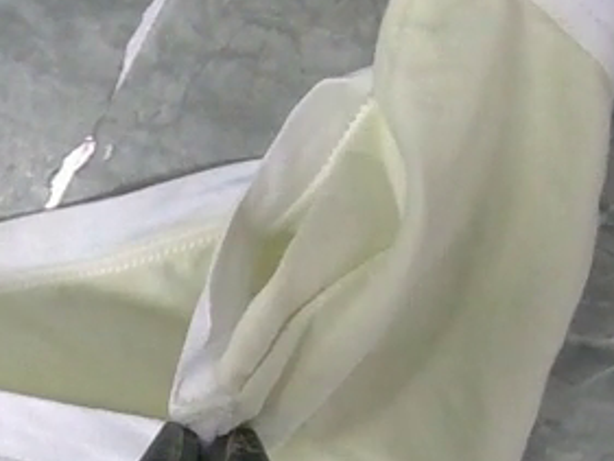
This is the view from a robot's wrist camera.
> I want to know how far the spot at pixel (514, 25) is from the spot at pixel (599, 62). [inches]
0.6
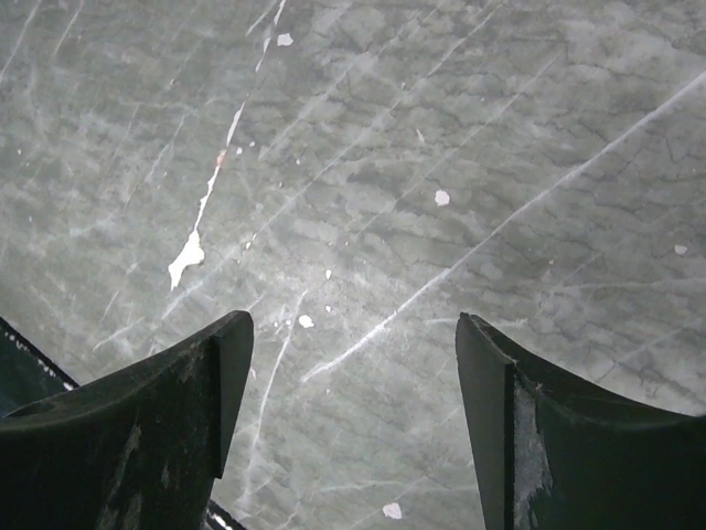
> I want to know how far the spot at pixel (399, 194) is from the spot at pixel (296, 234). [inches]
2.3
